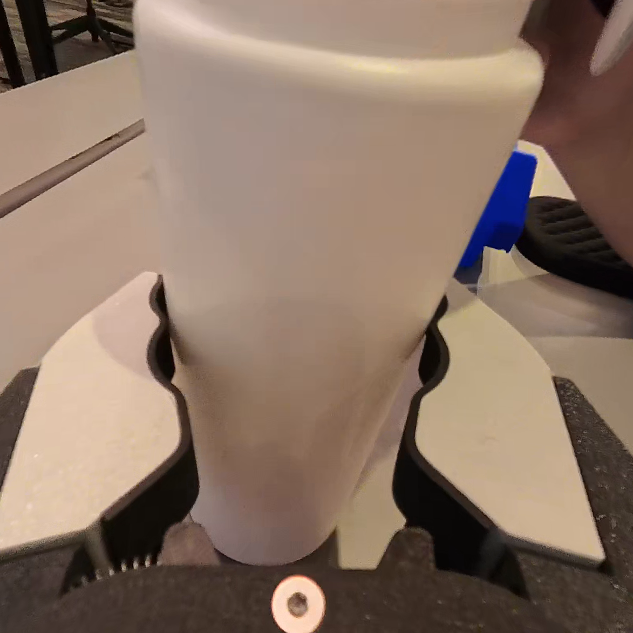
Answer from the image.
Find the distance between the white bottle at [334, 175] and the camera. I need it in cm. Around 5.8 centimeters.
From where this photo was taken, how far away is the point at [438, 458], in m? 0.073 meters or so.
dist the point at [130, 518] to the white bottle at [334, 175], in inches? 2.3 inches or so.
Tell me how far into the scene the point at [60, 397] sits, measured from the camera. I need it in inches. 3.1 inches, roughly.
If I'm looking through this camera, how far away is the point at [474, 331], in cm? It's roughly 10.3 centimeters from the lens.
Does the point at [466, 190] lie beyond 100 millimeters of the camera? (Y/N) N
